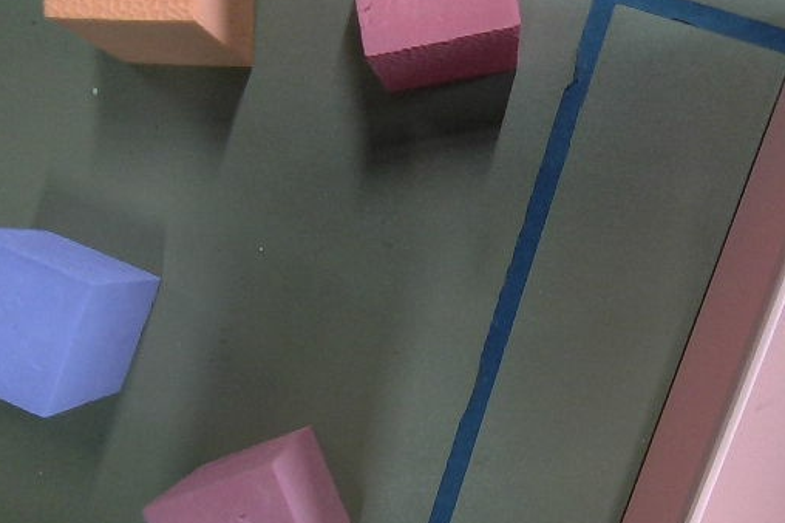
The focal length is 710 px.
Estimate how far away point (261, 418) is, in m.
0.344
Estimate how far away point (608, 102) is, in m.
0.321
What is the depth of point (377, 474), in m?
0.344
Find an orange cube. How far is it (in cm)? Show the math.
Pixel: (158, 14)
Opposite edges: (45, 15), (254, 15)
Apparent size = 254 - 45 = 209 px
Real size ≈ 8.3 cm
Distance = focal length * real size / apparent size = 710 * 8.3 / 209 = 28.2 cm
